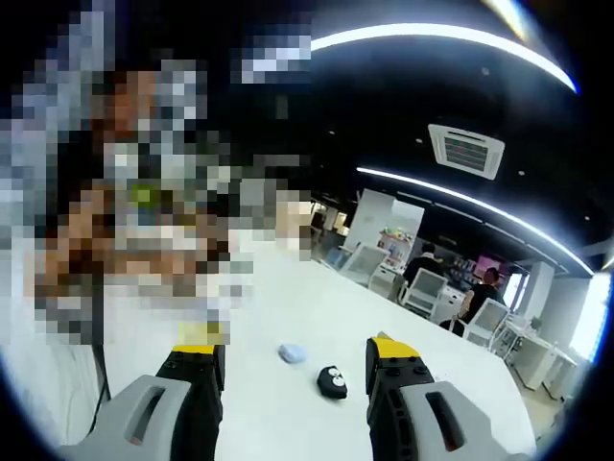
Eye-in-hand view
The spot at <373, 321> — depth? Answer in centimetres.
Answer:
67.5 centimetres
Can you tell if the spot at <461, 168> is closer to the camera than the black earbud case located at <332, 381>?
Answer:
No
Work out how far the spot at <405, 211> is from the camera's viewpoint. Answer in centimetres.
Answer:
369.0 centimetres
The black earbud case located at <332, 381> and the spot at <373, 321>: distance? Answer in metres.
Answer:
0.456 metres
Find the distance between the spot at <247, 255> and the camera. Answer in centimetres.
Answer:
94.0 centimetres
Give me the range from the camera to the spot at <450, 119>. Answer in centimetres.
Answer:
140.6 centimetres
